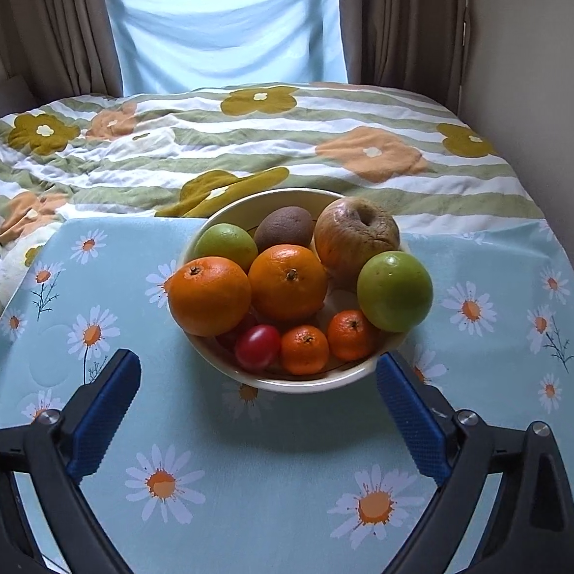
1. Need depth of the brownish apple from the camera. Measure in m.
0.212
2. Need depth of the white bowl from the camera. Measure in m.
0.298
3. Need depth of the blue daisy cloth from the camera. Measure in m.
0.178
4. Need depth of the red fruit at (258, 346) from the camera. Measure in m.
0.195
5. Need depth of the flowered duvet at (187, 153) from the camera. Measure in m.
0.796
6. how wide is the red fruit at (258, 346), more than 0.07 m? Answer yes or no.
No.
